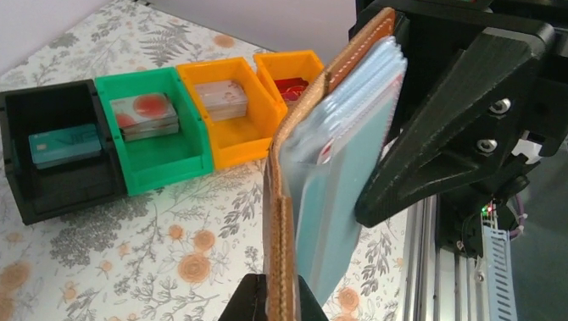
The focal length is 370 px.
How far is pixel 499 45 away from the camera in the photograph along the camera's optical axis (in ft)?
0.42

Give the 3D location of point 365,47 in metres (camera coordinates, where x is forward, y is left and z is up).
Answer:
(0.116, -0.025, 0.035)

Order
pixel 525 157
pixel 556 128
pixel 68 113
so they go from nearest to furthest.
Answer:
pixel 556 128 < pixel 525 157 < pixel 68 113

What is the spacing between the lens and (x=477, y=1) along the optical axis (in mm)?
146

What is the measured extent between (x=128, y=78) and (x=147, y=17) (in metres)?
0.31

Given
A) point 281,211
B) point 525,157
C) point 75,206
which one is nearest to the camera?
point 281,211

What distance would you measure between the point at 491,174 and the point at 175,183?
0.45 meters

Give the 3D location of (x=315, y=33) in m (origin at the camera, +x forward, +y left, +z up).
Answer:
(0.813, -0.069, 0.280)

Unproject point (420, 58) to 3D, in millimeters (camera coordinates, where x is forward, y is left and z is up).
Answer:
(160, -58, 44)

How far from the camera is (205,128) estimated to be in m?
0.51

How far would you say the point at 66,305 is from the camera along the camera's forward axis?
397mm

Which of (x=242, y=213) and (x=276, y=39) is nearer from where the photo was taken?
(x=242, y=213)

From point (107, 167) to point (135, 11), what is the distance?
42.5 centimetres

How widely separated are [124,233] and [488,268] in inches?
20.50

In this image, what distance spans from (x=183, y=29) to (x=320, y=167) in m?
0.77

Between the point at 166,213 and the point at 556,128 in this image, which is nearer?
the point at 556,128

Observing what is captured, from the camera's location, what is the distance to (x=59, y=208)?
432 mm

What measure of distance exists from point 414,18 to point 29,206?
1.480 feet

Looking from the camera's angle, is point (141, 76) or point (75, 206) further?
point (141, 76)

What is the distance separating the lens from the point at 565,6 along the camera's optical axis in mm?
134

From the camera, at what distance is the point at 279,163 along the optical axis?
0.09 metres

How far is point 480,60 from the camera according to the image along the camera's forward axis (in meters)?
0.13

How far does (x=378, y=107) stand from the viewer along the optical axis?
0.369ft
